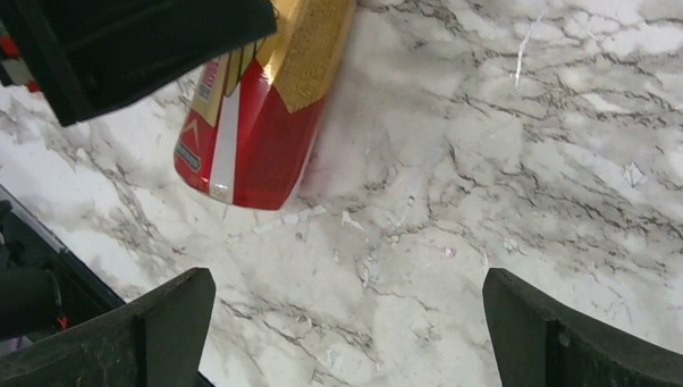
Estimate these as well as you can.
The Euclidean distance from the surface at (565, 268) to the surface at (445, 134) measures 95 mm.
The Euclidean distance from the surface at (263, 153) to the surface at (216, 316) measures 163 mm.
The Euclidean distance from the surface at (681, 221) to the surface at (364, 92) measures 179 mm.
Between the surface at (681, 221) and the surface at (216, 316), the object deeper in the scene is the surface at (216, 316).
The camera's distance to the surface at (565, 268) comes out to 243 mm.
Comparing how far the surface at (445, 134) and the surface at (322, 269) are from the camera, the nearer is the surface at (445, 134).
